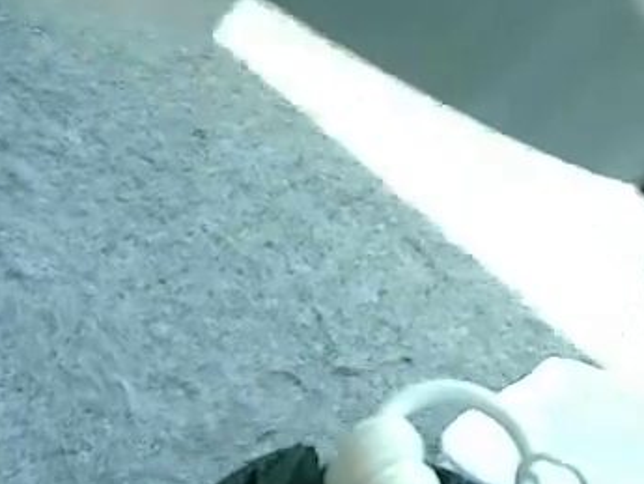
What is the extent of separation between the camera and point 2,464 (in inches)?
10.33

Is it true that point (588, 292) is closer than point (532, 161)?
Yes

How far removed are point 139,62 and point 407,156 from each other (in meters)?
0.130

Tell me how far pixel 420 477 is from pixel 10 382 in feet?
0.697

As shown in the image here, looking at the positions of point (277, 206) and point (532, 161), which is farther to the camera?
point (532, 161)

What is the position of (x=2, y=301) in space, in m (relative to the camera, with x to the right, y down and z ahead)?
(-0.110, 0.021, 0.303)

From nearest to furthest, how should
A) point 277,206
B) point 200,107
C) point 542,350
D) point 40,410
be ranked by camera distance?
1. point 40,410
2. point 542,350
3. point 277,206
4. point 200,107

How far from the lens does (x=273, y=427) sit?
28.1 centimetres

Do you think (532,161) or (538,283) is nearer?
(538,283)

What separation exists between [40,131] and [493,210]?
0.629 feet

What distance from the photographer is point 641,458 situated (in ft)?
0.862

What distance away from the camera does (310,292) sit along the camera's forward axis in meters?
0.323

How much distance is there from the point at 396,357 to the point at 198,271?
0.081 meters

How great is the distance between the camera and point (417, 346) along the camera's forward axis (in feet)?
1.018

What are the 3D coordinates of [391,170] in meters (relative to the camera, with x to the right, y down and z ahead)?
(0.031, -0.031, 0.376)

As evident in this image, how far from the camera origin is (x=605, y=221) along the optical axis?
37.1 centimetres

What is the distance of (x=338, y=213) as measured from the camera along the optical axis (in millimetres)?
353

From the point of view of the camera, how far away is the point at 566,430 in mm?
269

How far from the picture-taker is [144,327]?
0.993ft

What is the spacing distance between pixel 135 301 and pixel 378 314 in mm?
88

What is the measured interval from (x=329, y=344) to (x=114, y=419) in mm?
78

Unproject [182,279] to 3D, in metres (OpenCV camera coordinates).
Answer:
(-0.052, 0.014, 0.320)

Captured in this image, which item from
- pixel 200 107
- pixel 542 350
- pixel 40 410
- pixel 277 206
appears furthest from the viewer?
pixel 200 107
